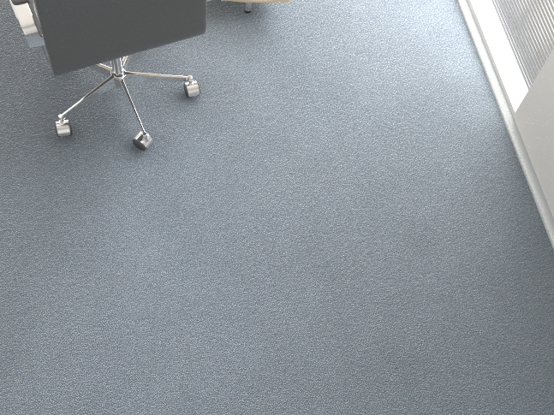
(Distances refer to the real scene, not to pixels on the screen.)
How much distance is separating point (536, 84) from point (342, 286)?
3.45 feet

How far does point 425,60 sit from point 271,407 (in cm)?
158

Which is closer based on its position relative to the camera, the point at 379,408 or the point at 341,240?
the point at 379,408

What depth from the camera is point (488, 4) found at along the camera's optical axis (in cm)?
325

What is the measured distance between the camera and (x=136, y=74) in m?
2.84

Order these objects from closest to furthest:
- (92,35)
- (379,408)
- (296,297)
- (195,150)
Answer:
(92,35)
(379,408)
(296,297)
(195,150)

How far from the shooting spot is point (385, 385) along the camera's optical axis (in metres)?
2.46

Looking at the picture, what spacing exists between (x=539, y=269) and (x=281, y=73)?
1250mm

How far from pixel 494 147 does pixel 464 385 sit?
3.23 ft

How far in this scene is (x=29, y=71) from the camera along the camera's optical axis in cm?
295

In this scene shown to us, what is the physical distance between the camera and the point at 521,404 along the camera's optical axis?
97.0 inches

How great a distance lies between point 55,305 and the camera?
2.51 metres

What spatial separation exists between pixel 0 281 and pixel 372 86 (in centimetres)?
156

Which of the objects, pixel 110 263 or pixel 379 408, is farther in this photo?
pixel 110 263

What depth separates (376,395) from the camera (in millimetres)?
2442

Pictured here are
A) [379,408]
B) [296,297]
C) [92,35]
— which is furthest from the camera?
[296,297]

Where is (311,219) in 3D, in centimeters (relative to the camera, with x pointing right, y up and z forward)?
(12, -4, 274)

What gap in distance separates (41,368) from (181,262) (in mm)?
558

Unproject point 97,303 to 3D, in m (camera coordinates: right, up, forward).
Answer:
(-0.59, -0.32, 2.52)

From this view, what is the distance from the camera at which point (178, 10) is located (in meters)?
2.31

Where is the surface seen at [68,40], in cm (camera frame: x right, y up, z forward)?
(-59, 48, 223)

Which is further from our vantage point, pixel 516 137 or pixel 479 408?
pixel 516 137

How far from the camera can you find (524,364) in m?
2.53
